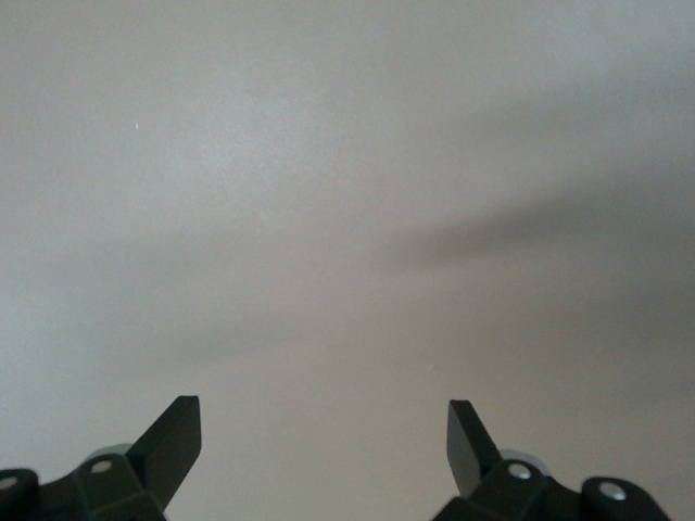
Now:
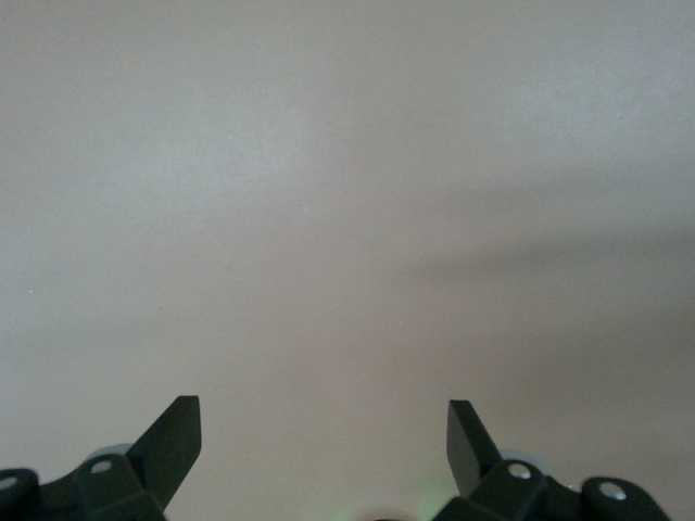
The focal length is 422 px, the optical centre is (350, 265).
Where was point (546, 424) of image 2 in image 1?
[676, 495]
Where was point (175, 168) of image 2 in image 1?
[72, 179]
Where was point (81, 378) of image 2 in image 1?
[29, 459]
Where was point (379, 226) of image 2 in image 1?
[378, 226]
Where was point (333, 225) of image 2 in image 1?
[309, 232]
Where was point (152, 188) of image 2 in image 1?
[50, 211]
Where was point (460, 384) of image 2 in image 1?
[531, 444]
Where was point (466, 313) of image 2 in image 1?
[531, 343]
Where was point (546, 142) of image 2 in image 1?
[658, 42]
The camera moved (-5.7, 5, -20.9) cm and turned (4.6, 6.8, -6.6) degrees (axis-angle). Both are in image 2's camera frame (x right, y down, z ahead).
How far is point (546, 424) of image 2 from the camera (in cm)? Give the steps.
In image 1: (676, 495)
Lens distortion: small
Without the rotation = (676, 495) rotated by (-4.6, -6.8, 6.6) degrees = (587, 554)
Parallax in y = 554 − 424 = 130 px
Pixels from centre = 554 − 265 = 289 px
Depth = (focal length × move down − pixels from centre × move ahead) / parallax = (422 × 5 − 289 × (-20.9)) / 130 = (2110 − (-6040.1)) / 130 = 8150.1 / 130 = 62.7 cm
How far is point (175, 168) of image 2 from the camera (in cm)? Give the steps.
In image 1: (72, 179)
Lens distortion: small
Without the rotation = (72, 179) rotated by (-4.6, -6.8, 6.6) degrees = (11, 171)
Parallax in x = 11 − 175 = -164 px
Pixels from centre = 11 − 350 = -339 px
Depth = (focal length × move right − pixels from centre × move ahead) / parallax = (422 × (-5.7) − (-339) × (-20.9)) / (-164) = (-2405.4 − 7085.1) / (-164) = -9490.5 / (-164) = 57.9 cm
